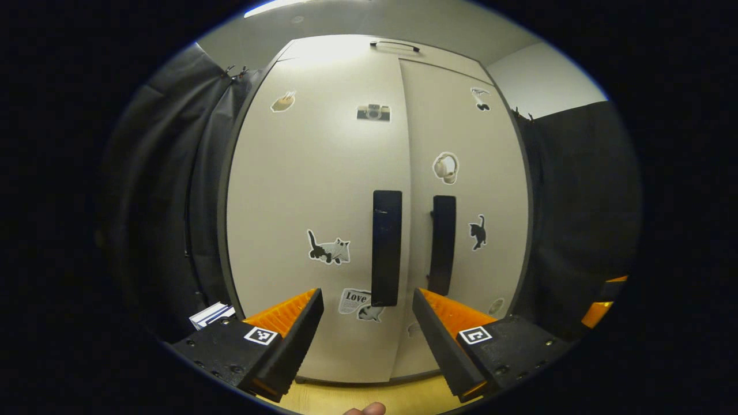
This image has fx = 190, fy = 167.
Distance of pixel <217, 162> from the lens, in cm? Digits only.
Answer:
47.1
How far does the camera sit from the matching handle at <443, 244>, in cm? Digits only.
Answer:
17.4
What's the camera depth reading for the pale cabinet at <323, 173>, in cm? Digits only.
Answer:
18.7
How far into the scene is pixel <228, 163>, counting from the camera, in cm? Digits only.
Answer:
18.1
